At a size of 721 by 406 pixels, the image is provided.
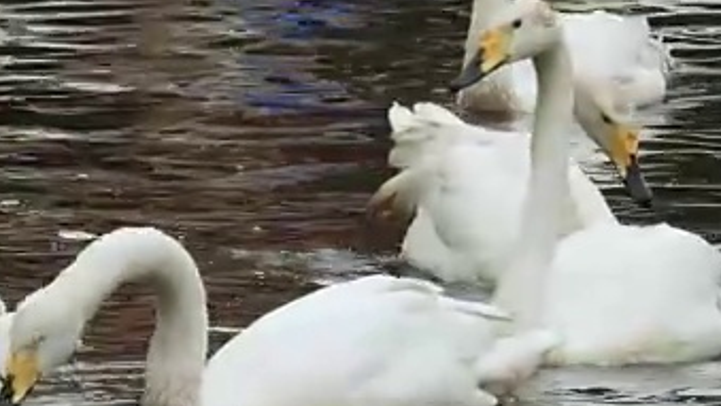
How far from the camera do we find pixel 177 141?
15.5m

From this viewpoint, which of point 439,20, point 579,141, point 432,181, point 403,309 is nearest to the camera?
point 403,309

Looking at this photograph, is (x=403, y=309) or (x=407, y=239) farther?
(x=407, y=239)

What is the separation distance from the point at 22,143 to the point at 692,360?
169 inches

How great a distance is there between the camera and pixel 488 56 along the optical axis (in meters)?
12.3

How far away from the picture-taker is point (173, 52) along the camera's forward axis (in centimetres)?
1786

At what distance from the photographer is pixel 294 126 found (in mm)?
15882

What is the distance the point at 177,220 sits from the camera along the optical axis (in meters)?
13.7

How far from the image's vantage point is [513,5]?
1229 cm

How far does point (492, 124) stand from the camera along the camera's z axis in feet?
53.8

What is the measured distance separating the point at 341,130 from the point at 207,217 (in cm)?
214

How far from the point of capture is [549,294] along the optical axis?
1204 cm

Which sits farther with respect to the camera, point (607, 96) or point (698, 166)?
point (698, 166)

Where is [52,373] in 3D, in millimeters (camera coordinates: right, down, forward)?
(-889, 491, 11346)

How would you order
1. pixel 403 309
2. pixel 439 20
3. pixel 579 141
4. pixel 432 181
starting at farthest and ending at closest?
pixel 439 20 > pixel 579 141 > pixel 432 181 > pixel 403 309

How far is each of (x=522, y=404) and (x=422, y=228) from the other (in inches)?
81.5

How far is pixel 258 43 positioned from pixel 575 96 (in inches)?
220

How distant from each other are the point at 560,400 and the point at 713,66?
257 inches

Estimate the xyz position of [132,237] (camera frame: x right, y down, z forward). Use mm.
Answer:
(-612, 92, 10588)

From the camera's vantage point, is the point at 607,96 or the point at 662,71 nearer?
the point at 607,96

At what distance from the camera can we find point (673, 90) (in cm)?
1711

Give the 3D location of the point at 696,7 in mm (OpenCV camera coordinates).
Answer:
(1692, -985, 19902)

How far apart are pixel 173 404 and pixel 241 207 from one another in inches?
128
